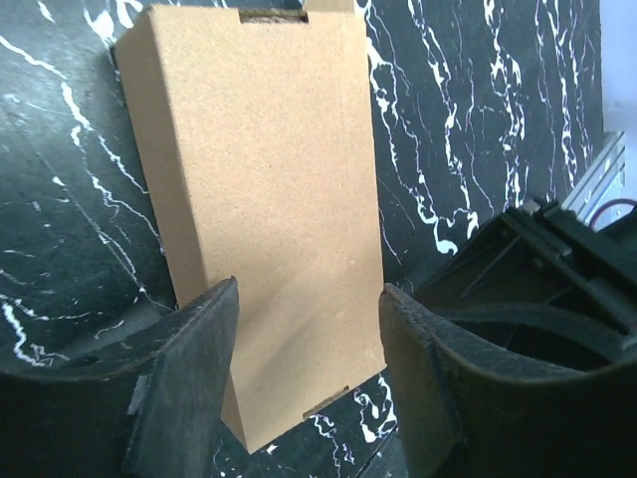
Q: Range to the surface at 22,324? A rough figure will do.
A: 157 mm.
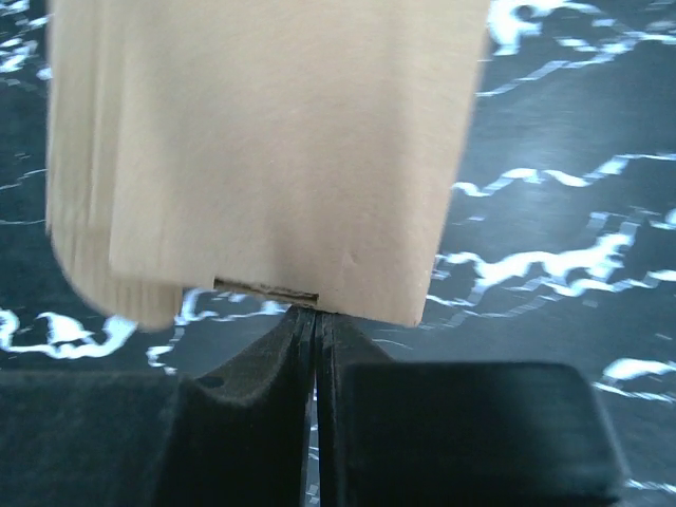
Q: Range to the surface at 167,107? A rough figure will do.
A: 124 mm.
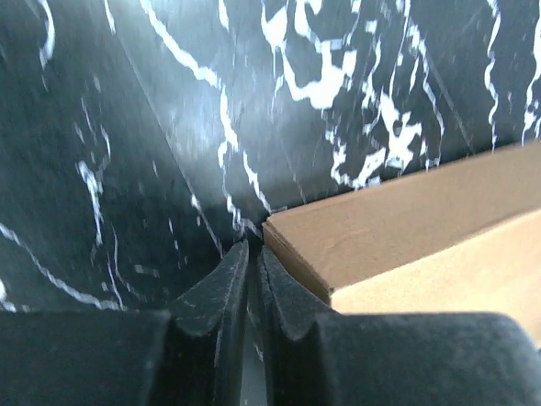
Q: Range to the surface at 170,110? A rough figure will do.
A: 115 mm.
